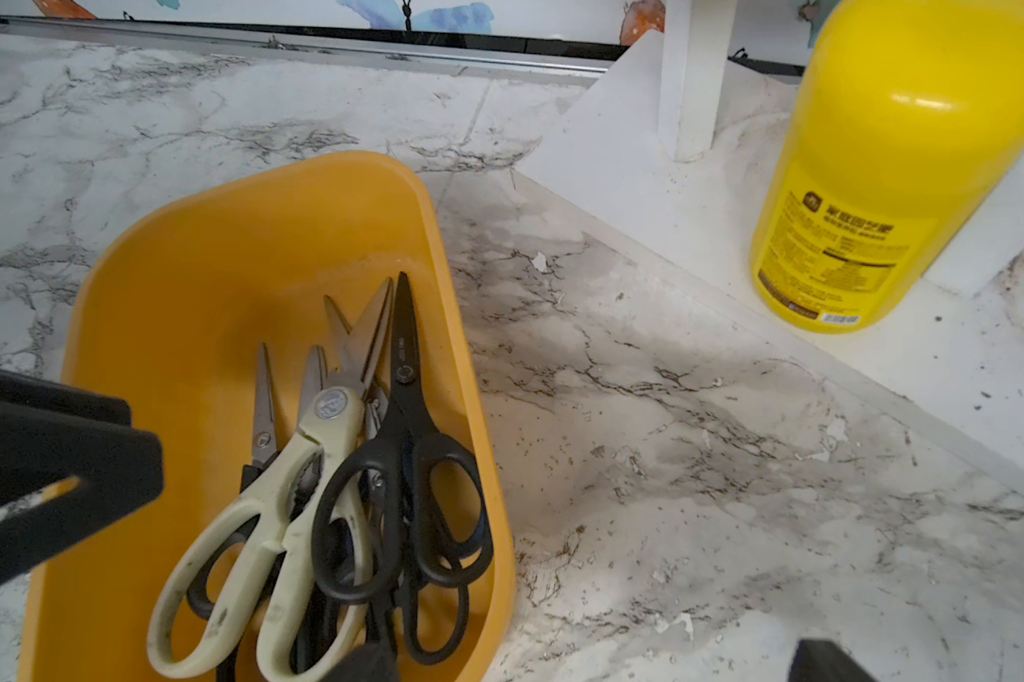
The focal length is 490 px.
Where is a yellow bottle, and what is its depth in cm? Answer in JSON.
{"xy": [943, 55], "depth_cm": 14.0}
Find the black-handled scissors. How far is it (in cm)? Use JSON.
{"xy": [421, 555], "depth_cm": 19.1}
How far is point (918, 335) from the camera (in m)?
0.235
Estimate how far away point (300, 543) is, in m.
0.196
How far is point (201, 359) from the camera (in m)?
0.246
